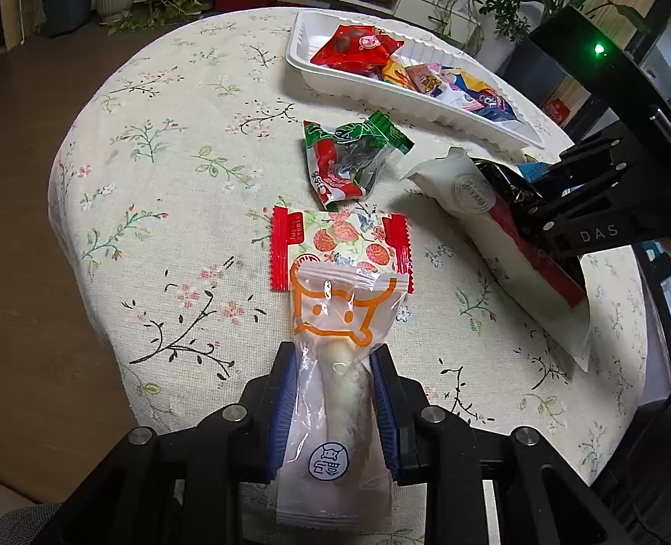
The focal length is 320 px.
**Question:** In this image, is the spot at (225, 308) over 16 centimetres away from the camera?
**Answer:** Nope

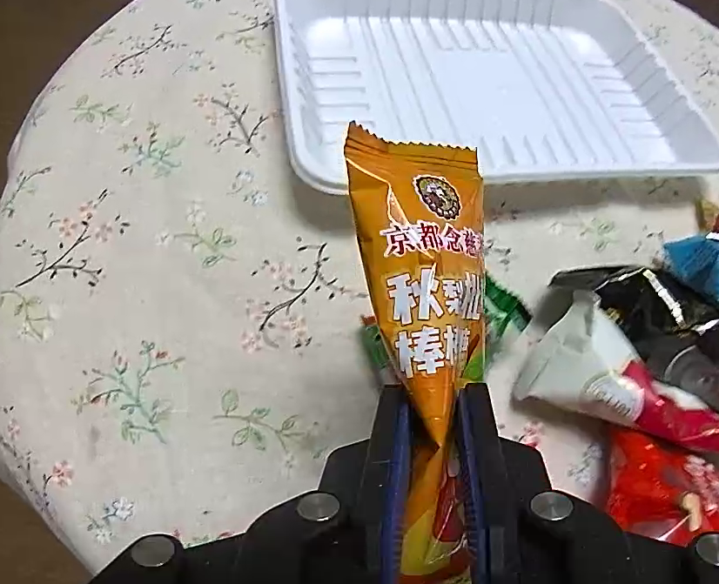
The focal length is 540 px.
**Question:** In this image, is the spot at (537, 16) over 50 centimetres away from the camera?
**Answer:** Nope

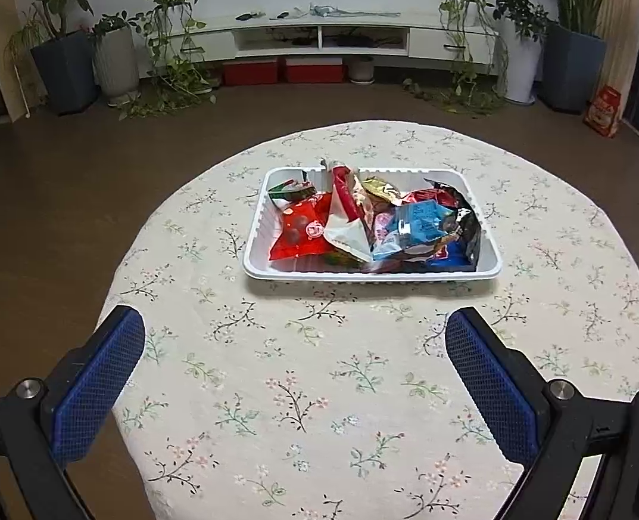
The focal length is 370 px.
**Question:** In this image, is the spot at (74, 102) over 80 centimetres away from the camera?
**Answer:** Yep

